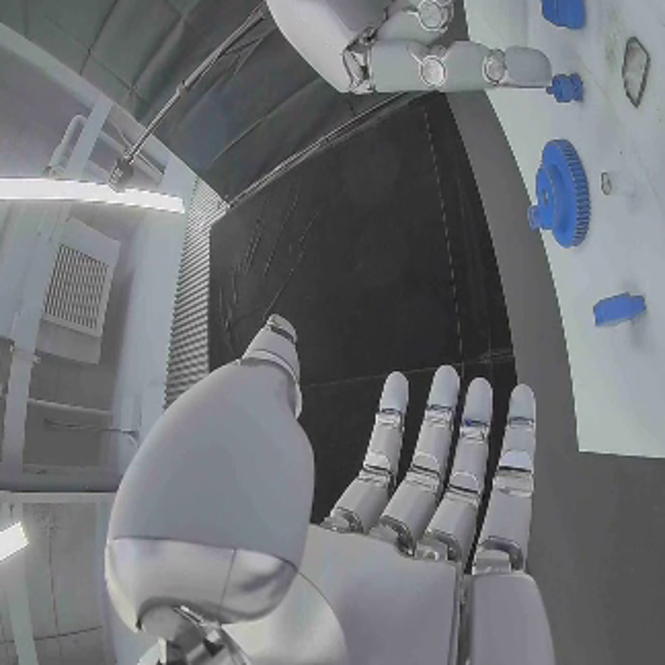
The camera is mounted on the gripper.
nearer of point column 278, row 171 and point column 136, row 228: point column 278, row 171
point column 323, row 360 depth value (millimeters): 930
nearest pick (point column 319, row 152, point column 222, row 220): point column 319, row 152
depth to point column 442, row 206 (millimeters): 755
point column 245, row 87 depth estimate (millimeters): 995
